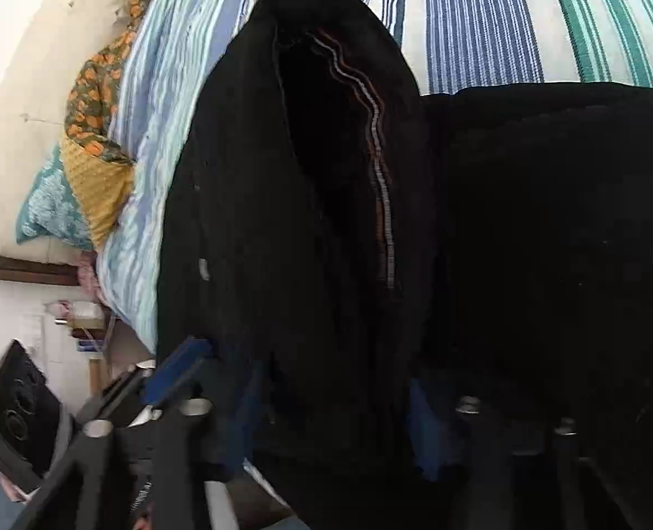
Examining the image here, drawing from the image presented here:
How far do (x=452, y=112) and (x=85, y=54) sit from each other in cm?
117.5

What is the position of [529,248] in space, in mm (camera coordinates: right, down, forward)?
(60, -4, 88)

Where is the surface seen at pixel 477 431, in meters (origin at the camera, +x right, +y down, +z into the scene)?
(0.034, 0.038, 0.066)

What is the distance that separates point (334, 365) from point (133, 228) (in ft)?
1.801

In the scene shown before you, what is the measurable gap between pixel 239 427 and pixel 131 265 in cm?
51.9

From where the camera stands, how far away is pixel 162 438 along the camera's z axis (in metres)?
0.065

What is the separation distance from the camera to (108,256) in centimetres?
64.1

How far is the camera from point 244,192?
10.2cm

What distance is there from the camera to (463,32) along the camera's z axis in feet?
0.393

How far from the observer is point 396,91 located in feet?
0.313

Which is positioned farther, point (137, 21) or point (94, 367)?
point (94, 367)

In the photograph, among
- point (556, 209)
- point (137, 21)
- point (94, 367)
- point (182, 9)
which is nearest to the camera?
point (556, 209)

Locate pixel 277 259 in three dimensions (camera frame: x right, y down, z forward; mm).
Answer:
(-15, -2, 103)

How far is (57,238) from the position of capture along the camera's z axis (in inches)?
32.46

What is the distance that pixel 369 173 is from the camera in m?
0.104

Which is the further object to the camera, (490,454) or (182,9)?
(182,9)

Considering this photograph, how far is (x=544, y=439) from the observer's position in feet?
0.201

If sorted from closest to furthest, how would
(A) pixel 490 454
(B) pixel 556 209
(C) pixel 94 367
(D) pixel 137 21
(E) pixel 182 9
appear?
(A) pixel 490 454 → (B) pixel 556 209 → (E) pixel 182 9 → (D) pixel 137 21 → (C) pixel 94 367

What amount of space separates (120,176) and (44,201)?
1.141 ft

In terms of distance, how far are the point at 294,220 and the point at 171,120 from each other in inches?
17.70

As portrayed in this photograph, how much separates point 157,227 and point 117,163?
0.963 ft

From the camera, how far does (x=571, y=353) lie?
3.01 inches

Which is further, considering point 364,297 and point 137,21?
point 137,21
